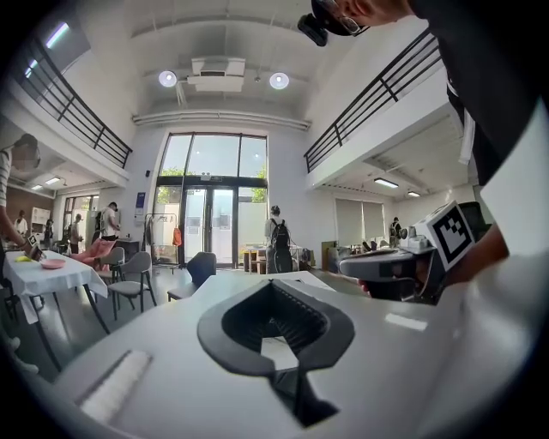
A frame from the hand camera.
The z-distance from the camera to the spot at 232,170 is 390.5 cm.
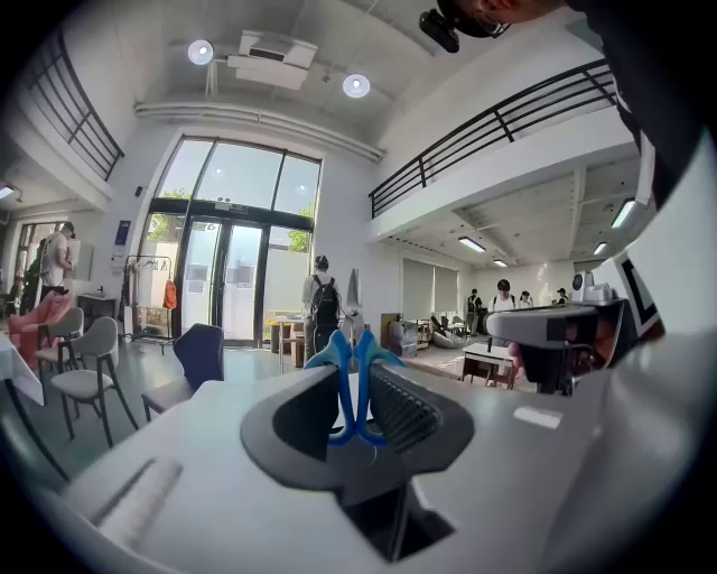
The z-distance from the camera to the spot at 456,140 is 208.1 cm.
